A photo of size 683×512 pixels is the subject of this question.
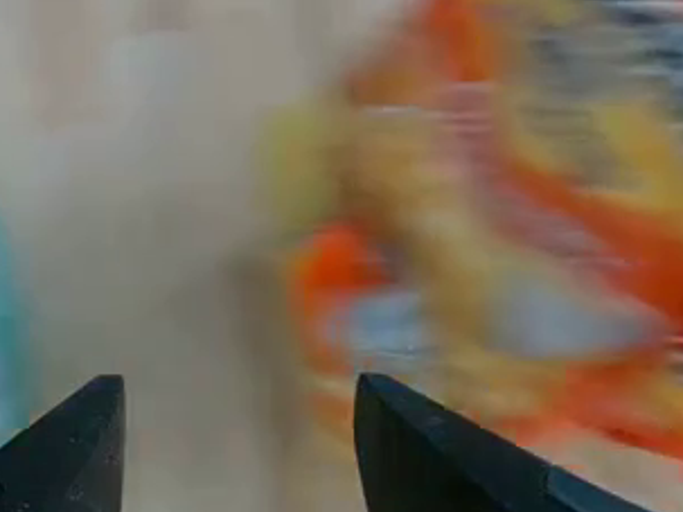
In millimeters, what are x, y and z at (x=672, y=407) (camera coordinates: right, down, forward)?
(73, 34, 181)

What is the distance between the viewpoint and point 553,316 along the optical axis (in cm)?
18.5

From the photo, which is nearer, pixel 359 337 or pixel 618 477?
pixel 359 337

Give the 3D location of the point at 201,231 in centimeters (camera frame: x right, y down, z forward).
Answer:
(-5.8, -1.0, 30.2)

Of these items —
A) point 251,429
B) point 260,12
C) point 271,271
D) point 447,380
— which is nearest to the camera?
point 447,380

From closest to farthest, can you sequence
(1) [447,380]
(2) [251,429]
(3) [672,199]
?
(3) [672,199] → (1) [447,380] → (2) [251,429]

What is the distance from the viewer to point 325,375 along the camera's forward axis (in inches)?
8.77

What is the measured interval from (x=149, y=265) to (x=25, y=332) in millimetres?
57

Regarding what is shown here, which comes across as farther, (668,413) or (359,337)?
(359,337)

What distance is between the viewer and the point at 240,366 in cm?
27.8

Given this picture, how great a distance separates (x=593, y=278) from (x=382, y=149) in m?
0.07

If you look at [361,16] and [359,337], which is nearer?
[359,337]

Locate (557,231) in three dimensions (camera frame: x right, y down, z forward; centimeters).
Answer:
(4.7, -0.5, 18.0)

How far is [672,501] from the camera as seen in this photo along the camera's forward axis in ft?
0.92

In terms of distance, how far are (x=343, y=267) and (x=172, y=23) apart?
19.2cm

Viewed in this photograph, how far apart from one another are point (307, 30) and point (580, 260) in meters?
0.22

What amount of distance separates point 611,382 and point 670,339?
0.052ft

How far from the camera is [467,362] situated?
0.20 metres

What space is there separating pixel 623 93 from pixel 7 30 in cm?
28.2

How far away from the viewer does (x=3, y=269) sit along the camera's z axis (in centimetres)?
28.1

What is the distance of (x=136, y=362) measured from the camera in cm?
27.3

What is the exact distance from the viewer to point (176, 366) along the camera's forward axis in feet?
0.90

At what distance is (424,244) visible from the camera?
8.13 inches
